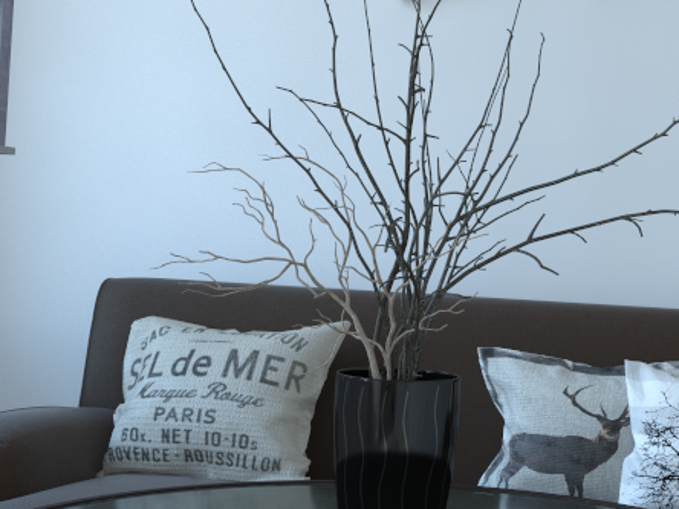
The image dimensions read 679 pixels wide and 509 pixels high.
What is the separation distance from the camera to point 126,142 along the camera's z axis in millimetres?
3510

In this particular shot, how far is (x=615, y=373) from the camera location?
2683 millimetres

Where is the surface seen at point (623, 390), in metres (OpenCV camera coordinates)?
(0.56, 0.27, 2.64)

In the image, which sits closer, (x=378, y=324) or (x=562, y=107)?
(x=378, y=324)

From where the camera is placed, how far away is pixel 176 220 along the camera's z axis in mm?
3466

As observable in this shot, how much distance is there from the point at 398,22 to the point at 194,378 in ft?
3.28

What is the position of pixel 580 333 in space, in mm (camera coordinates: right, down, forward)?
(519, 172, 2898)

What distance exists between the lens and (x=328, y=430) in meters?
3.02

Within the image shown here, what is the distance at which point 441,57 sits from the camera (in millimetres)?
3247

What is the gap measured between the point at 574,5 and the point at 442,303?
0.78 meters

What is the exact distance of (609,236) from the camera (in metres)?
3.12

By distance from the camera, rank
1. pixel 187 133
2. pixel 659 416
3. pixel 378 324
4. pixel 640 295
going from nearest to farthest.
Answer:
pixel 378 324, pixel 659 416, pixel 640 295, pixel 187 133

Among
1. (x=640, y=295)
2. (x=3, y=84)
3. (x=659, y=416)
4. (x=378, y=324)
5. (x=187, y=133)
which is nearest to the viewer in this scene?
(x=378, y=324)

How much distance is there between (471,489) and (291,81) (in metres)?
1.25

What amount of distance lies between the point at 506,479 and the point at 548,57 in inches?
40.8

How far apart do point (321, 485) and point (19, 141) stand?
1.51 m

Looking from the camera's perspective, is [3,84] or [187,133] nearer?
[3,84]

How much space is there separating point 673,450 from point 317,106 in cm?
130

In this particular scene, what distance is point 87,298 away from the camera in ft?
11.6

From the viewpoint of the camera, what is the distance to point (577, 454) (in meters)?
2.63

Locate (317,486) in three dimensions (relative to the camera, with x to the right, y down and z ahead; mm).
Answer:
(-38, 425, 2525)

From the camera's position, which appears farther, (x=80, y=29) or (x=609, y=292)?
(x=80, y=29)

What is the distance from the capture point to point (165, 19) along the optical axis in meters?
3.48
